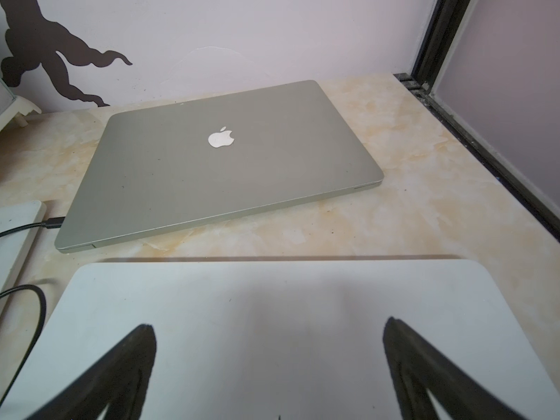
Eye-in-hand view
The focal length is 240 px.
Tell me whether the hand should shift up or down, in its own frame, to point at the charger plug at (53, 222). Shift down.
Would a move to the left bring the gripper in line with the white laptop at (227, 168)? Yep
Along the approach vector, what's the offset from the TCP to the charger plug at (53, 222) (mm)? Estimated 131 millimeters.
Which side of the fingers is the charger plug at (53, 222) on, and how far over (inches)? Just about 8.2 inches left.
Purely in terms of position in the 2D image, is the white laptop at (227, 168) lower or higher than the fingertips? The white laptop at (227, 168) is higher in the 2D image.
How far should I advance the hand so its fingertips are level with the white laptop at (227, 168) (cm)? Still 17.7 centimeters.
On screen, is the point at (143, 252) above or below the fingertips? The point at (143, 252) appears above the fingertips in the image.
